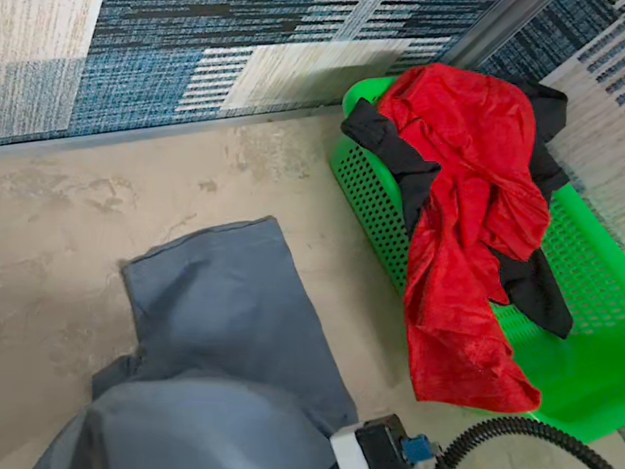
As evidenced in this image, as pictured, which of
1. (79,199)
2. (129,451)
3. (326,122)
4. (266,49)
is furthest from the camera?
(326,122)

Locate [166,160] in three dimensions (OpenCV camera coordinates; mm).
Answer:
(-164, -76, 614)

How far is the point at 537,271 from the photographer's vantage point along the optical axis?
79.7cm

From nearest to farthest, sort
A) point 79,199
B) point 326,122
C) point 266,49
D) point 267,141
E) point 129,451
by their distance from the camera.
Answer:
point 129,451, point 79,199, point 266,49, point 267,141, point 326,122

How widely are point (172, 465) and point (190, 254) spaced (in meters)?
0.494

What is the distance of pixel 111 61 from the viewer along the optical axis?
513 millimetres

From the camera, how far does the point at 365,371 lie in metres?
0.641

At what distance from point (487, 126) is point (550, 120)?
8.8cm

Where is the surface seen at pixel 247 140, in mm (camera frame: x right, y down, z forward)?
(-80, -109, 693)

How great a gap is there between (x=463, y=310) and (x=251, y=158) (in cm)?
26.3

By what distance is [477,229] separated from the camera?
0.773m

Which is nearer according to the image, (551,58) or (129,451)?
(129,451)

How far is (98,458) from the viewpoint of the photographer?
0.265ft

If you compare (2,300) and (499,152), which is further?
(499,152)

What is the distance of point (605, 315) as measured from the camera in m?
0.780

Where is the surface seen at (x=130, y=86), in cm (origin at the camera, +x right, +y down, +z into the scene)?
(-19.4, -15.0, 56.4)

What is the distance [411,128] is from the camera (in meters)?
0.724

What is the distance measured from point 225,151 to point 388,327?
0.828 feet

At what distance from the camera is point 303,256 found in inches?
26.09

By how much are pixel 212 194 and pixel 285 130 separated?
15.7 centimetres

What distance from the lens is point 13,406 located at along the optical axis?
426 mm

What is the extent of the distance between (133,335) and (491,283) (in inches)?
17.74

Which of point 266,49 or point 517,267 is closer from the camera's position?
point 266,49
